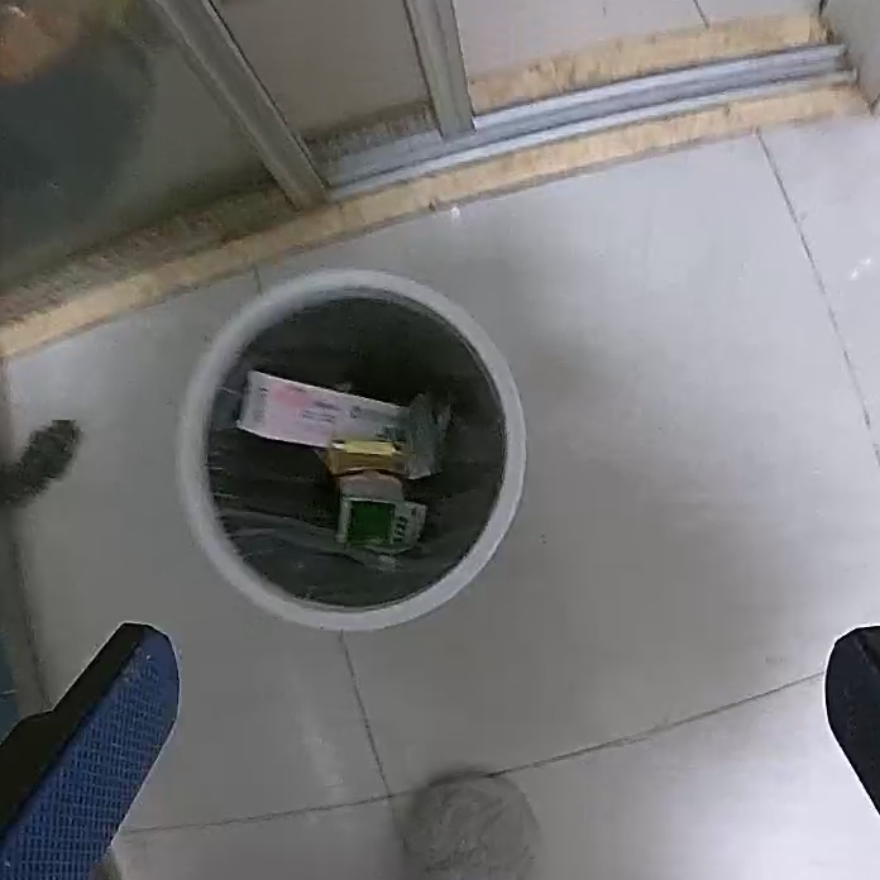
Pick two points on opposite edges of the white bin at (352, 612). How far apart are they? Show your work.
Real span ≈ 25.4 cm
Edges: (351, 271), (351, 631)
Apparent span = 631 - 271 = 360 px
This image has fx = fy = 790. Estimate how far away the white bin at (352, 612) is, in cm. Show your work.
Distance from the camera = focal length × real span / apparent span = 790 × 25.4 / 360 = 55.7 cm
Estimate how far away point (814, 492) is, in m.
0.785
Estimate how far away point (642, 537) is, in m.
0.790
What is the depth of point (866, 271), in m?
0.815
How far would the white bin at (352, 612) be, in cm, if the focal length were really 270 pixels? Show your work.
Distance from the camera = focal length × real span / apparent span = 270 × 25.4 / 360 = 19.1 cm
